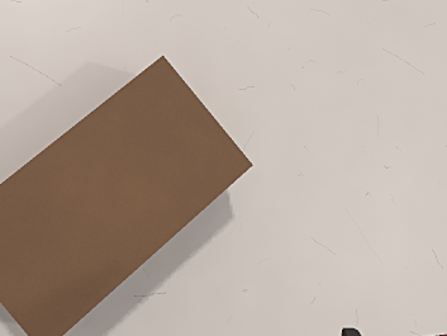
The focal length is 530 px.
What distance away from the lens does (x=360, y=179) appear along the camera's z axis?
9.97 inches

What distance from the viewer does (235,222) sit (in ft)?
0.769

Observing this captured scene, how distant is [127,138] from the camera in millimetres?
186

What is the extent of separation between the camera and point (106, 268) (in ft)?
0.594

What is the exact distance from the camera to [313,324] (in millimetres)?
242

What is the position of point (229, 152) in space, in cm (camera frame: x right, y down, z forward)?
(0.2, -0.6, 19.7)

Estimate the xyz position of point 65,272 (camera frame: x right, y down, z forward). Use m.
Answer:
(-0.053, 0.035, 0.177)

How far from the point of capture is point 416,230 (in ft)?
0.853

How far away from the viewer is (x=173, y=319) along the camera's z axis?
8.81 inches

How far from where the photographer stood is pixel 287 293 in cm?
24.0

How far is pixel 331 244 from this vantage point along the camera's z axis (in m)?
0.247
